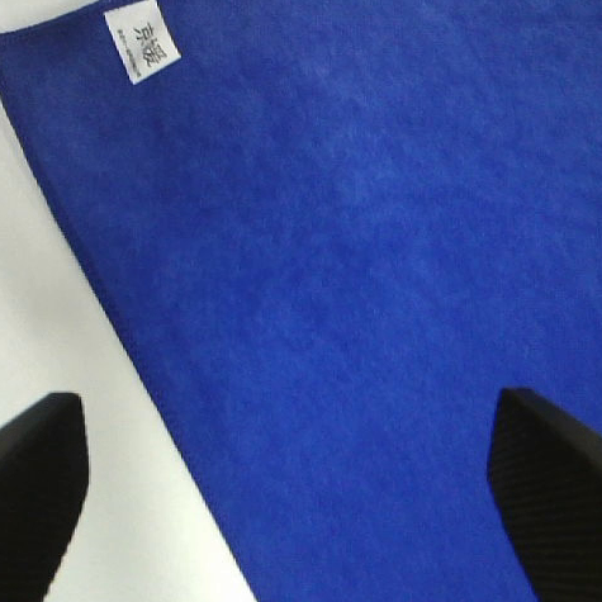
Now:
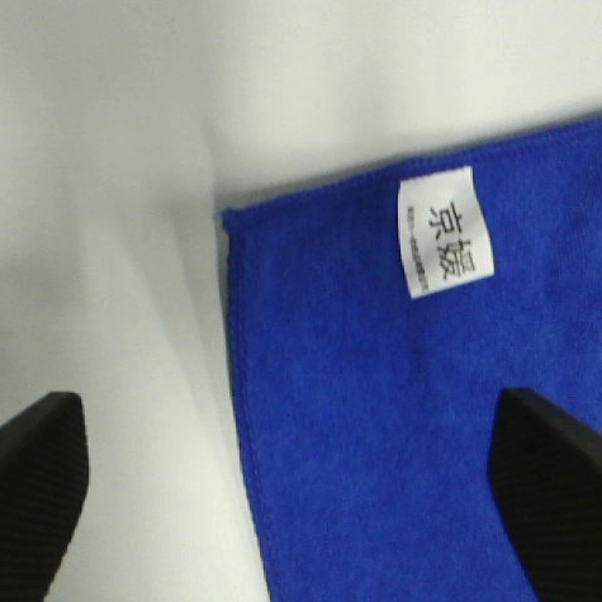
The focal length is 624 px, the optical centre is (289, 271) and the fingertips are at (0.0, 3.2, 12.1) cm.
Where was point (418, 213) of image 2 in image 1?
[126, 33]
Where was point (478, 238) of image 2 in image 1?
[163, 37]
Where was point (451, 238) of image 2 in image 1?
[148, 41]
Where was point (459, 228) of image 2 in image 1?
[152, 35]
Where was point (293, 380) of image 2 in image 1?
[73, 153]
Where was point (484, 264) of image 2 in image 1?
[172, 51]
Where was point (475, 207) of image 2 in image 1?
[161, 20]
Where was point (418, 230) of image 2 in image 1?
[130, 43]
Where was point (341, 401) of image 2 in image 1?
[111, 163]
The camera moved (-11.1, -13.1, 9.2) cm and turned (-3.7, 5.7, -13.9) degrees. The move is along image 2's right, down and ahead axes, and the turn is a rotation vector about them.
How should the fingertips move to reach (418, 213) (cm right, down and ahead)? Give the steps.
In image 1: (126, 33)
Lens distortion: small
With the camera's turn undone = (126, 33) rotated by (3.7, -5.7, 13.9) degrees = (124, -64)
Parallax in x = 124 - 418 = -294 px
Pixels from centre = 124 - 289 = -165 px
Depth = (focal length * move right - pixels from centre * move ahead) / parallax = (624 * (-11.1) - (-165) * 9.2) / (-294) = (-6926.4 - (-1518)) / (-294) = -5408.4 / (-294) = 18.4 cm
Right of the camera = (x - centre x) * depth / focal length = (418 - 289) * 18.4 / 624 = 3.8 cm
Down from the camera = (y - centre y) * depth / focal length = (213 - 271) * 18.4 / 624 = -1.7 cm
Offset = (right, down, depth) - fingertips = (3.8, -1.7, 18.4) - (0.0, 3.2, 12.1) = (3.8, -4.9, 6.3) cm
Between the fingers? no
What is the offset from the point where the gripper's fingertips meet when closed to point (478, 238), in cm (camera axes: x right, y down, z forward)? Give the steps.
In image 1: (163, 37)
Lens distortion: small
With the camera's turn undone = (163, 37) rotated by (3.7, -5.7, 13.9) degrees = (162, -48)
Parallax in x = 162 - 478 = -316 px
Pixels from centre = 162 - 289 = -127 px
Depth = (focal length * move right - pixels from centre * move ahead) / parallax = (624 * (-11.1) - (-127) * 9.2) / (-316) = (-6926.4 - (-1168.4)) / (-316) = -5758 / (-316) = 18.2 cm
Right of the camera = (x - centre x) * depth / focal length = (478 - 289) * 18.2 / 624 = 5.5 cm
Down from the camera = (y - centre y) * depth / focal length = (238 - 271) * 18.2 / 624 = -1.0 cm
Offset = (right, down, depth) - fingertips = (5.5, -1.0, 18.2) - (0.0, 3.2, 12.1) = (5.5, -4.2, 6.1) cm
Between the fingers? no
